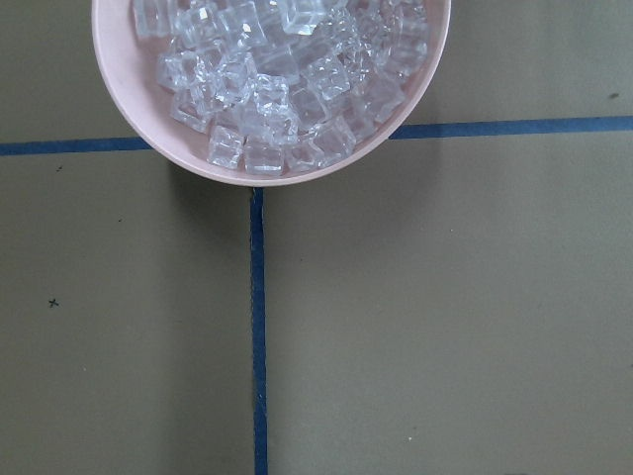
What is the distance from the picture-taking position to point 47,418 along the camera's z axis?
0.368 m

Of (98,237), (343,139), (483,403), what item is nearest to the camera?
(343,139)

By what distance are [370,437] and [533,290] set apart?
0.166 meters

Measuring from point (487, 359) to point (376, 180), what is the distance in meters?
0.158

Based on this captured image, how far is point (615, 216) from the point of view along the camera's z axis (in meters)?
0.338

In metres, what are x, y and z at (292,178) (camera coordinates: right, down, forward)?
(-0.014, -0.033, 0.260)

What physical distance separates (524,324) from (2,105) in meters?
0.448

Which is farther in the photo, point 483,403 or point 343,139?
point 483,403

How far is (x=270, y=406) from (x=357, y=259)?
5.20 inches

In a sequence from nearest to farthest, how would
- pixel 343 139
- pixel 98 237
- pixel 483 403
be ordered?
pixel 343 139 → pixel 483 403 → pixel 98 237

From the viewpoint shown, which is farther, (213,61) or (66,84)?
(66,84)

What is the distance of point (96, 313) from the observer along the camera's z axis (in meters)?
0.365

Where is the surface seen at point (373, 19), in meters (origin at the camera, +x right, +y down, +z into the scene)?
(0.035, -0.138, 0.291)

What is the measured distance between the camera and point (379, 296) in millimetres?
349

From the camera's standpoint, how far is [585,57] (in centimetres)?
34.0

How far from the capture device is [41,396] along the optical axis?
36.8 cm

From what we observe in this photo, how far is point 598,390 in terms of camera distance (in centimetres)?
33.8

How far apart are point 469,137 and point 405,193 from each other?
0.064 meters

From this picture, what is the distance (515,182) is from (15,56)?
0.410 m

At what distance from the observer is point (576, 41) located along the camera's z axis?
0.340 m

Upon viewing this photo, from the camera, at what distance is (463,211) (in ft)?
1.131

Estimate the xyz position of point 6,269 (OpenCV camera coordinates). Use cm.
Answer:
(-25.3, 2.7, 37.1)

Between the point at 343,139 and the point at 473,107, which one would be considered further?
the point at 473,107
